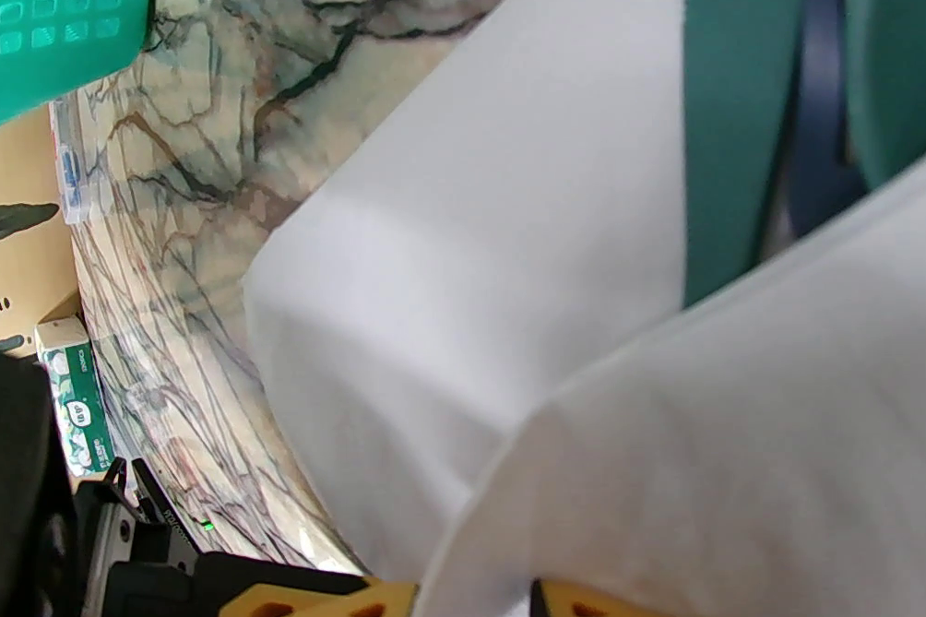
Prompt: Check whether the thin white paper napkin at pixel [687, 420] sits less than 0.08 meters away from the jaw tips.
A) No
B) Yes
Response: B) Yes

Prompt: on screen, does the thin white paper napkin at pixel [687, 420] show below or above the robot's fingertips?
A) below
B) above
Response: B) above

